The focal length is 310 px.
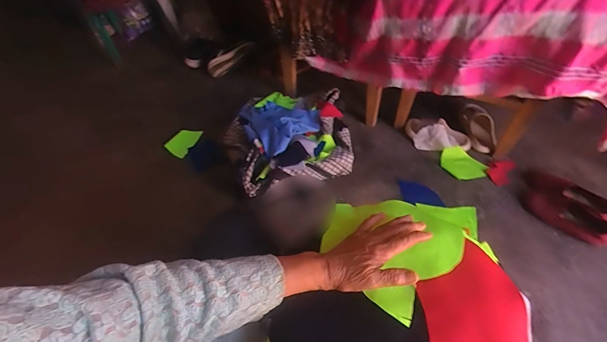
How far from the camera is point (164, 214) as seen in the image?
1433 mm

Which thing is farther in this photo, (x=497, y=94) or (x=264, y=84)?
(x=264, y=84)

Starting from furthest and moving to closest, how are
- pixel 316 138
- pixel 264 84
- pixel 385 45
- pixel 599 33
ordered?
1. pixel 264 84
2. pixel 316 138
3. pixel 385 45
4. pixel 599 33

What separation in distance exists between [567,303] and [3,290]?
3.645 feet

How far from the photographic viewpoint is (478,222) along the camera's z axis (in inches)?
37.75

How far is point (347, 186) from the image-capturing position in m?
1.066

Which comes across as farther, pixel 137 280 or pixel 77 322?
pixel 137 280

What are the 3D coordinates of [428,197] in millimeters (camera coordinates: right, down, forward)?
(409, 87, 1016)

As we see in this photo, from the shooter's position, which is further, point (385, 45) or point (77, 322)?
point (385, 45)

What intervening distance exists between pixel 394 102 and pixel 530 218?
0.561m

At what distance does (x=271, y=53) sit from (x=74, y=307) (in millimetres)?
1301

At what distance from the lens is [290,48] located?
1.036 meters

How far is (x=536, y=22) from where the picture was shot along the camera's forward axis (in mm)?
635

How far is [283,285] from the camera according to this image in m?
0.378

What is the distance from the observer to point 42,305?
0.234 m

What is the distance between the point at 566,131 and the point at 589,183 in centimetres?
19.0

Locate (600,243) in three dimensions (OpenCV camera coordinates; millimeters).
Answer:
(828, 203, 868)

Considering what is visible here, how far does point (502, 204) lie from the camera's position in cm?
98.3

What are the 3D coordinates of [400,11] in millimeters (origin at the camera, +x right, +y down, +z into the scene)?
(231, -378, 739)

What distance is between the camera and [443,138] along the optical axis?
3.604 feet

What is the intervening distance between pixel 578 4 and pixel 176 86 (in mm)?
1424

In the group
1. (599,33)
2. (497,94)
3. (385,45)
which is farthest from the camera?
(385,45)

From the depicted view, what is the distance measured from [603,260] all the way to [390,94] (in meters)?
0.782
